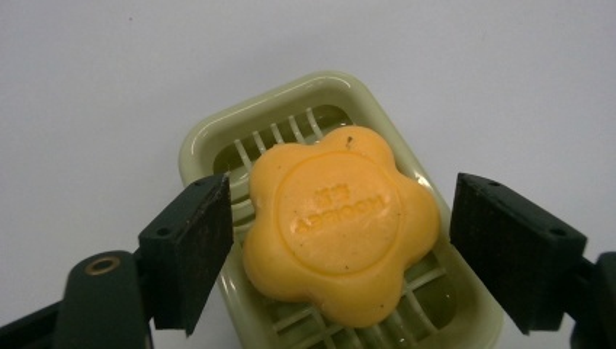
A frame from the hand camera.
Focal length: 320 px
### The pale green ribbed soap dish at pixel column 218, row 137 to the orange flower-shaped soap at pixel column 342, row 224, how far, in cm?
6.9 cm

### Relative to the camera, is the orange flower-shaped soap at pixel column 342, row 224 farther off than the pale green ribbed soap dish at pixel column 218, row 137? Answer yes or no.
no

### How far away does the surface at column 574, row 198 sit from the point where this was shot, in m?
0.146 m

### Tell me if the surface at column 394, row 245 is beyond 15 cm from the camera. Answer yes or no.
no

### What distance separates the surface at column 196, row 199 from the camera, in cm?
7.9 cm

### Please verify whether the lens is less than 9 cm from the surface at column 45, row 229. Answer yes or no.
no

